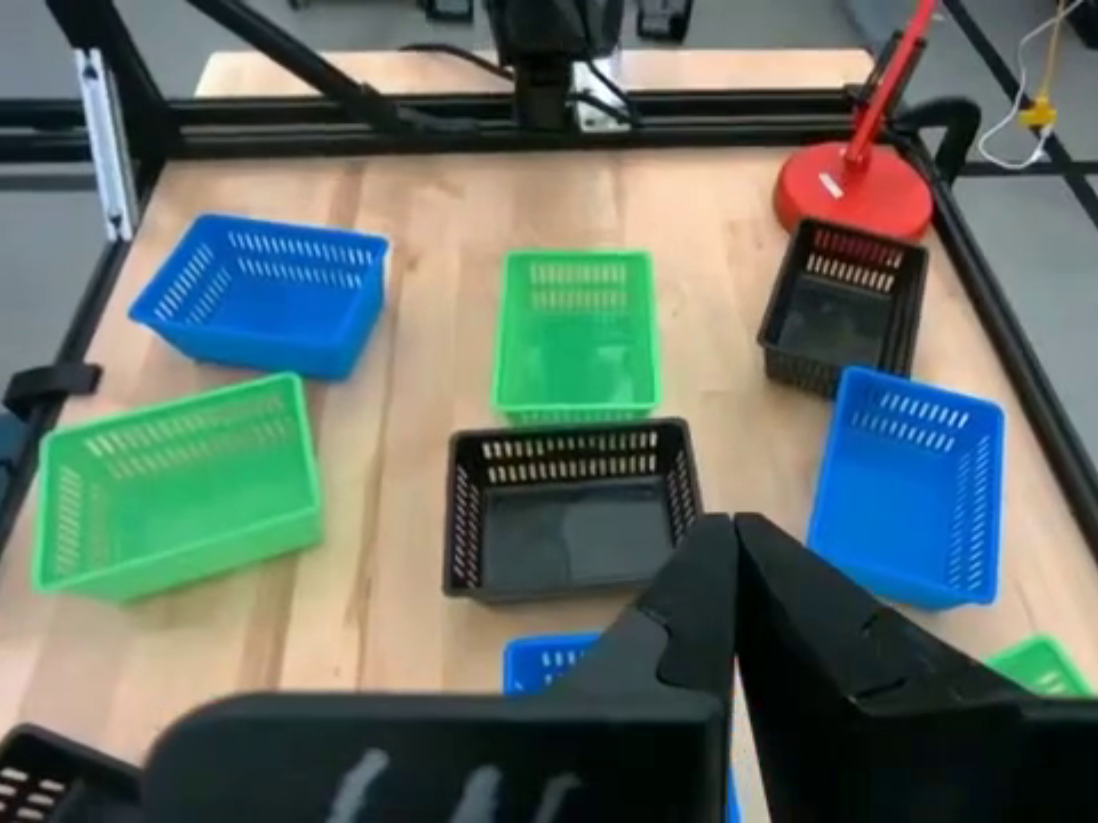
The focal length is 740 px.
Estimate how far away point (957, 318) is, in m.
0.623
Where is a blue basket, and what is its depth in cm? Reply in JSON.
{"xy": [259, 298], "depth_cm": 58.9}
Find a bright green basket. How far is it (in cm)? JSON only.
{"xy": [179, 499], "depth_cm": 48.5}
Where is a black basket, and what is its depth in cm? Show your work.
Location: (570, 499)
Edges: (447, 519), (700, 502)
Size in the image = sqrt((700 - 447)^2 + (519 - 502)^2) = 254 px
Real size: about 15.6 cm
Depth = focal length * real size / size in the image = 740 * 15.6 / 254 = 45.4 cm
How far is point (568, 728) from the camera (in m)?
0.034
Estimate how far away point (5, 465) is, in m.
0.491
